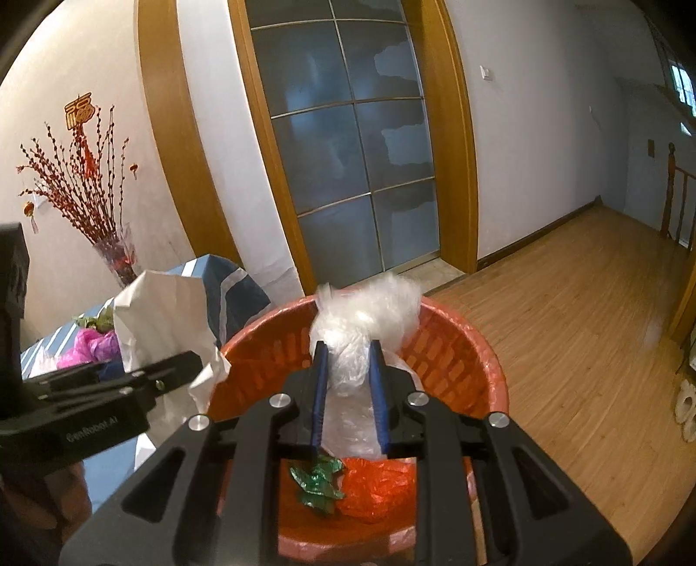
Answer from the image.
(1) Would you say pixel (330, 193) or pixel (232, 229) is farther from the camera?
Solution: pixel (330, 193)
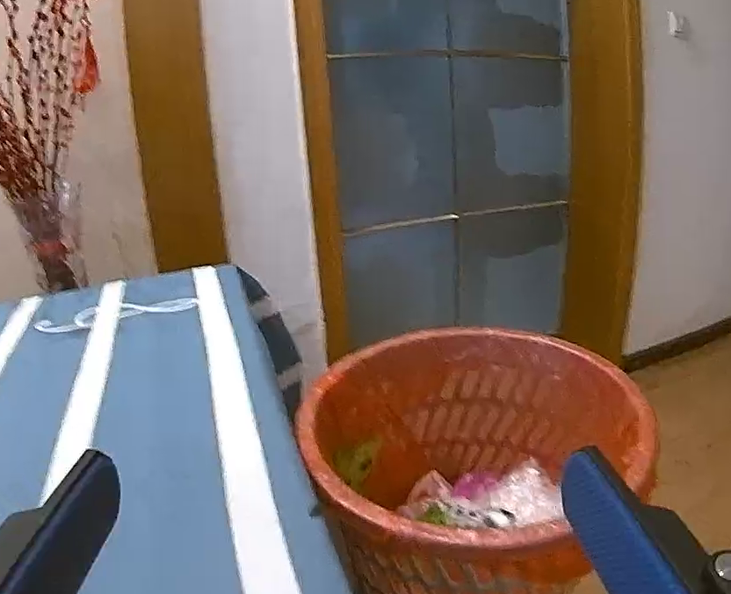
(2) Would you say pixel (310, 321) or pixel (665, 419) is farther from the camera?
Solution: pixel (665, 419)
